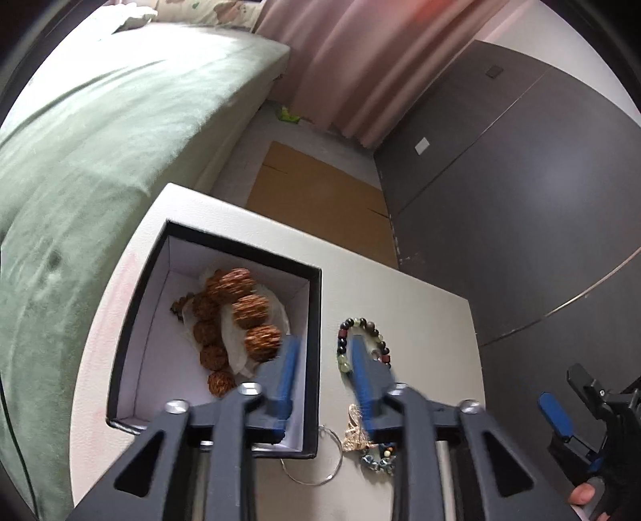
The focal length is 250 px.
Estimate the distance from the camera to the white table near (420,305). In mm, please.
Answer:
284 millimetres
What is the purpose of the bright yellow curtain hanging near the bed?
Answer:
The curtain near the bed is pink rather than bright yellow, and its purpose is not shown.
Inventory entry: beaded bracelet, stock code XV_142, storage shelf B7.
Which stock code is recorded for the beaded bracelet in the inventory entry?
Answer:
The stock code recorded for the beaded bracelet is XV_142.
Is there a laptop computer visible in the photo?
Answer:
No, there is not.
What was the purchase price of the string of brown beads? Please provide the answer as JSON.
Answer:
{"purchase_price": null, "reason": "The price cannot be determined from the photo."}
